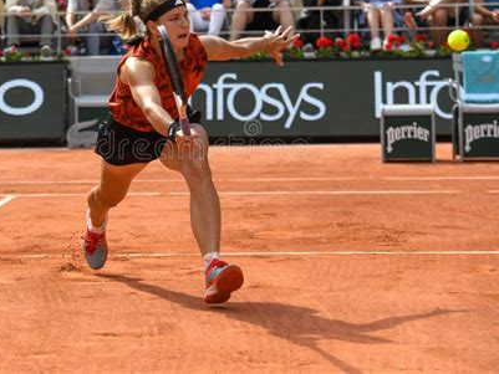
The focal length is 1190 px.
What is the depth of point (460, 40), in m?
14.74
